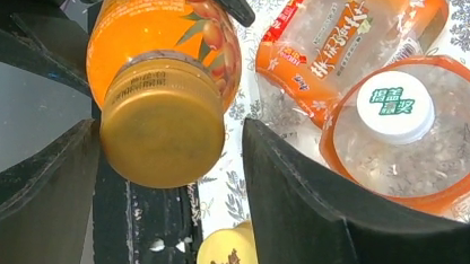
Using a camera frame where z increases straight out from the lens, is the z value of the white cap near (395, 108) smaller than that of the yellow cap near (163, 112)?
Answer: no
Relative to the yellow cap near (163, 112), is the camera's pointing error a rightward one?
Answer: yes
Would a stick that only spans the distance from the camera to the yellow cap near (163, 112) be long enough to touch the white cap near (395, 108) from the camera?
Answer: no
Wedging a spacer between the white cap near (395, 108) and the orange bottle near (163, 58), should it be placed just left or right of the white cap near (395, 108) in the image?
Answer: left
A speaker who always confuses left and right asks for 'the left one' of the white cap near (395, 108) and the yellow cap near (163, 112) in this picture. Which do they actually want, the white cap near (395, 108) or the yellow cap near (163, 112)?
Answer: the white cap
